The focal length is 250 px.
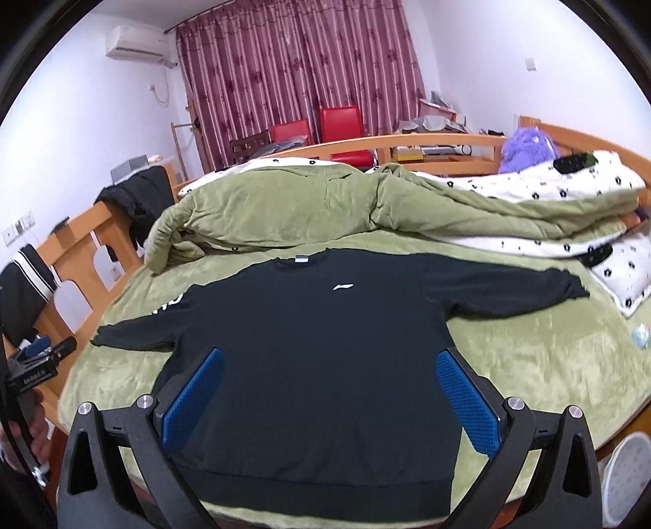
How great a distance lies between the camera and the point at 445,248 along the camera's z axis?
64.9 centimetres

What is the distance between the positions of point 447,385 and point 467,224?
648mm

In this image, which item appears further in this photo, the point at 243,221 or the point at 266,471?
the point at 243,221

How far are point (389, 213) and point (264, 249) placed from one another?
42.9cm

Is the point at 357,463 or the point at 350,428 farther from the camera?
the point at 350,428

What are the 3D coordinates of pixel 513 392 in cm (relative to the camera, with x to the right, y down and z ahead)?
(28.8, 18.1, 28.8)

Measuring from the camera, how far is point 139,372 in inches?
17.47

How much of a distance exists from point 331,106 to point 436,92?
3.308 feet

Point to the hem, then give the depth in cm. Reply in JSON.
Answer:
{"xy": [308, 488], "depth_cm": 24.1}

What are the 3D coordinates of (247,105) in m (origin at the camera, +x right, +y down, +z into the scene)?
(-0.822, -1.692, 1.948)

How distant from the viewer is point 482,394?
7.2cm

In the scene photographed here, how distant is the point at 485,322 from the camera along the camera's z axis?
0.416 m

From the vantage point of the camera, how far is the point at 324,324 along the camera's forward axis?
19.38 inches

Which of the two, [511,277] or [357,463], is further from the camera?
[511,277]

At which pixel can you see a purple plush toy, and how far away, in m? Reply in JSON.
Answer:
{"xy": [525, 147], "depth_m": 0.808}

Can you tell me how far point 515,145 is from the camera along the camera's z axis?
85.7 centimetres

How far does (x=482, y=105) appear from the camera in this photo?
4.204ft

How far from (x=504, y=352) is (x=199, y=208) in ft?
3.189

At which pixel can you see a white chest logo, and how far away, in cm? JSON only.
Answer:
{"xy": [343, 286], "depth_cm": 58.1}

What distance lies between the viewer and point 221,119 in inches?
79.39
